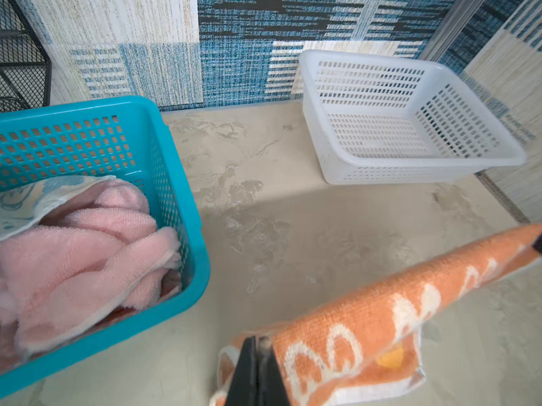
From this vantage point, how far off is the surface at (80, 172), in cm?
31
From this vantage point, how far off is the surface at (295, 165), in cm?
43
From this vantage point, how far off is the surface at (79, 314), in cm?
17
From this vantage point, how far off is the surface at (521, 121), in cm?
48
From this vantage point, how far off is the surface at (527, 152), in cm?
48
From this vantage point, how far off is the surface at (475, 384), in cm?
31
